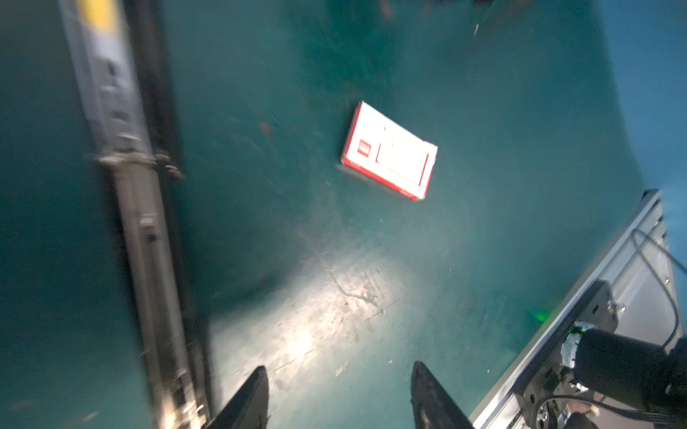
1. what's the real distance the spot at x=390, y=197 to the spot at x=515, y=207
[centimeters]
~15.5cm
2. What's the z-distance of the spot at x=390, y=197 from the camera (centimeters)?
~19.1cm
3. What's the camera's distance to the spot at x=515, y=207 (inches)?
~9.9in
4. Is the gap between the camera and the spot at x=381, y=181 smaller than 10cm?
Nope
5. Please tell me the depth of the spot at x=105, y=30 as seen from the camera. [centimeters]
~12.3cm
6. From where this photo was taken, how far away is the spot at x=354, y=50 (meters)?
~0.179m
